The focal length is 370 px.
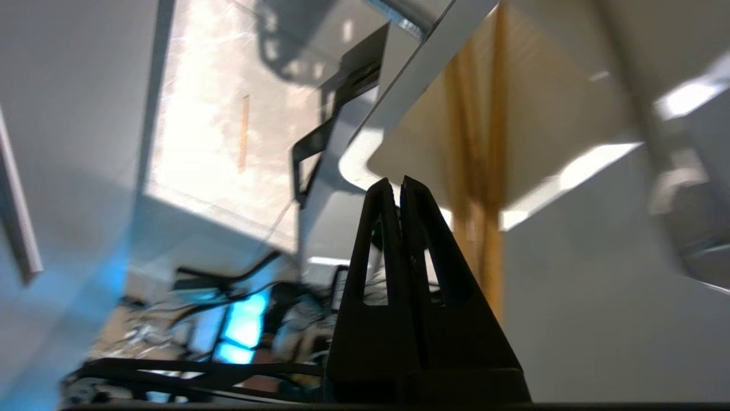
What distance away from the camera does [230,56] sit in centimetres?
76.3

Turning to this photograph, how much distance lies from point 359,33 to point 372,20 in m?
0.04

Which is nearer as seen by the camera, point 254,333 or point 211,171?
point 211,171

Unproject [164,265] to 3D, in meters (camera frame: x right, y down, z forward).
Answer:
(-0.792, 0.214, 1.472)

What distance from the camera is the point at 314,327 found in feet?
5.73

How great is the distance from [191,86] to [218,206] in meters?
0.42

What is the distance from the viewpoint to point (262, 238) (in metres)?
1.26

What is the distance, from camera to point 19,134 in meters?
0.40

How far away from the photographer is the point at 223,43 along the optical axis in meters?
0.74

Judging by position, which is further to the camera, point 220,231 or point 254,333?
point 254,333

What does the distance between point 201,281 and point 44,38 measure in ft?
4.35

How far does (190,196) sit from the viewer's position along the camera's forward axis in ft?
3.67

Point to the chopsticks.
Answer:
[475,154]

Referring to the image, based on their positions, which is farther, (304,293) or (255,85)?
(304,293)

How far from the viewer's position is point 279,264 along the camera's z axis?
1383 mm

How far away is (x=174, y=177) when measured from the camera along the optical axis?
3.491 ft

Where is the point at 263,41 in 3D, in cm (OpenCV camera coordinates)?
(-19.7, -33.7, 73.2)

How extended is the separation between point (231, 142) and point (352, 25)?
43.7 cm
